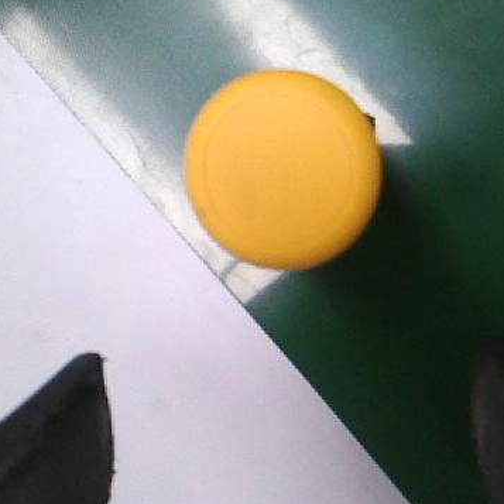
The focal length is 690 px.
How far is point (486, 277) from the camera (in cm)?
20.1
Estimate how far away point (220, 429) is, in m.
0.287
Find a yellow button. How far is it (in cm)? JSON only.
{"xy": [283, 161], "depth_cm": 11.6}
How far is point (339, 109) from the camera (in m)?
0.115
